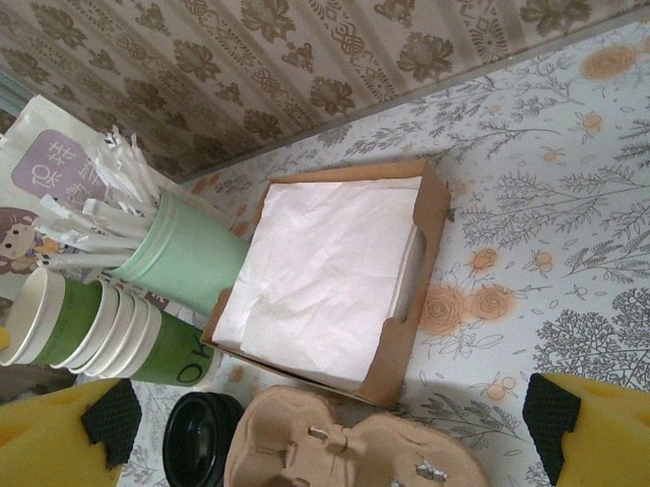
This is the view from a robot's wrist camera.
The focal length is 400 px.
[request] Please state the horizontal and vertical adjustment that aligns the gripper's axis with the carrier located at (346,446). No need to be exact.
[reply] 1 centimetre right / 19 centimetres down
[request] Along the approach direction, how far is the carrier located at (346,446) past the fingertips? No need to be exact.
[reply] 13 centimetres
